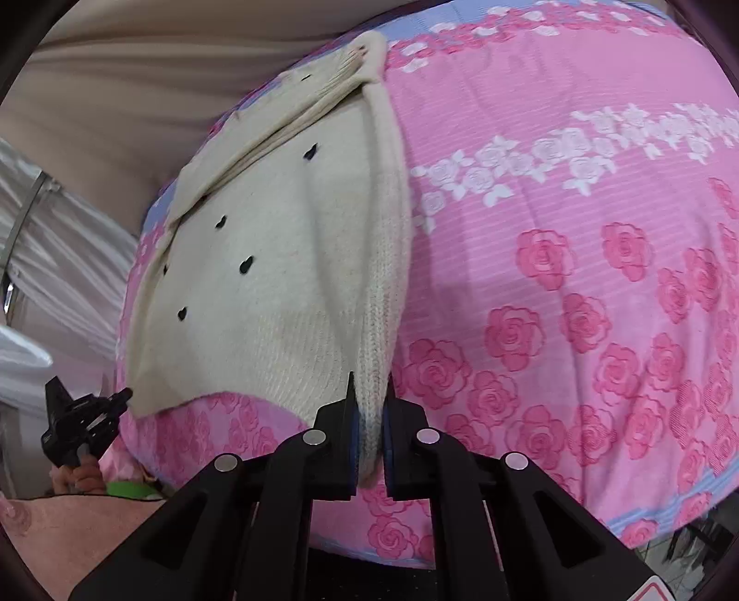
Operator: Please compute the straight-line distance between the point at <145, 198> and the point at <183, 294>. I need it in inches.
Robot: 24.7
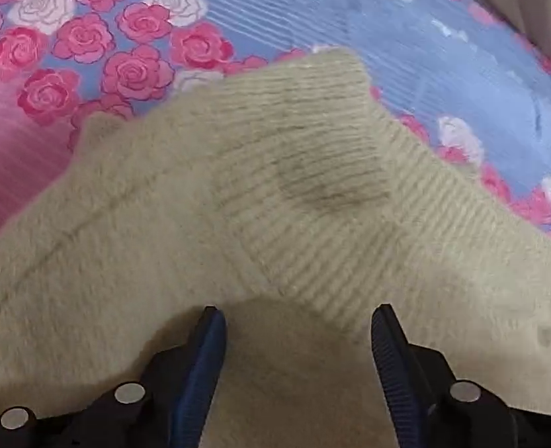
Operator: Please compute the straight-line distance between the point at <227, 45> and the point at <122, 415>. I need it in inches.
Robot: 7.2
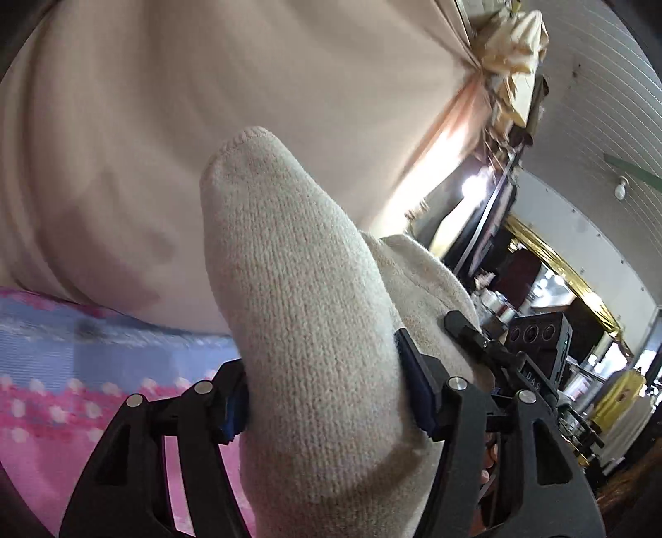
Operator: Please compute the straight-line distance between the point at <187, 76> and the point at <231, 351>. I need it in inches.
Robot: 28.3
